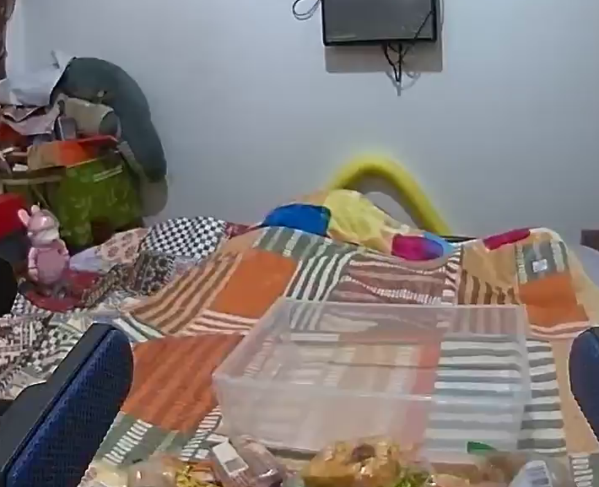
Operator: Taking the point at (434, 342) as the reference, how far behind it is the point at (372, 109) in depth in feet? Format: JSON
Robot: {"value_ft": 4.0}
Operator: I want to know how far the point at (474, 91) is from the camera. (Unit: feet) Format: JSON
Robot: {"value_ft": 5.4}
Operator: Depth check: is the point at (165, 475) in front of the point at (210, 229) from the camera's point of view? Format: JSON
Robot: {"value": true}
